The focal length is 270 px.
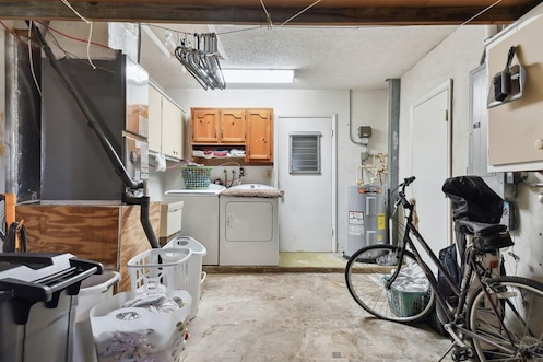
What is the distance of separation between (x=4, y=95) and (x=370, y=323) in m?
3.11

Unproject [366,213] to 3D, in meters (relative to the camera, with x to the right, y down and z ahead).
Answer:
(1.25, 0.43, 3.53)

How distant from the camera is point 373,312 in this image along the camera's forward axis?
222 cm

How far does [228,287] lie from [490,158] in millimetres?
2531

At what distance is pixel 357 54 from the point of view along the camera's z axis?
2923 mm

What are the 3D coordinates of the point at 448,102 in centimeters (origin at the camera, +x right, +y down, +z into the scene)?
(169, -75, 253)

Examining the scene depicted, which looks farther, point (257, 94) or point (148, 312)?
point (257, 94)

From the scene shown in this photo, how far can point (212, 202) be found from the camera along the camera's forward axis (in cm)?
342

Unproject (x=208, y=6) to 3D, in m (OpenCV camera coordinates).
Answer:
(-0.35, -0.97, 1.53)

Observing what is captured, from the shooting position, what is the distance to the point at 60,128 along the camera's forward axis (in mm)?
2063

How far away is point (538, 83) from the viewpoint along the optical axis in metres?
1.23

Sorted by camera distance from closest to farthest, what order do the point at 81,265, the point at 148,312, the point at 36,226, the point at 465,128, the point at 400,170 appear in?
the point at 81,265 → the point at 148,312 → the point at 36,226 → the point at 465,128 → the point at 400,170

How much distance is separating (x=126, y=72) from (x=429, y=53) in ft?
9.70

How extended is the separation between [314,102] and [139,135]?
8.60ft

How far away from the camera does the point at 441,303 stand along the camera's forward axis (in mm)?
1700

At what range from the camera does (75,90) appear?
76.8 inches

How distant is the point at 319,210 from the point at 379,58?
7.09 feet

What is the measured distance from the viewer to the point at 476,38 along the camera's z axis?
2158mm

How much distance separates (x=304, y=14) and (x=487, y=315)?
1985mm

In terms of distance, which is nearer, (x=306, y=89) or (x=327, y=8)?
(x=327, y=8)

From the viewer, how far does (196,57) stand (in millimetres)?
2376

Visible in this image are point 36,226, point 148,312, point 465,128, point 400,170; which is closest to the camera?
point 148,312

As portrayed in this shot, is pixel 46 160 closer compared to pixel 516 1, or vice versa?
pixel 516 1
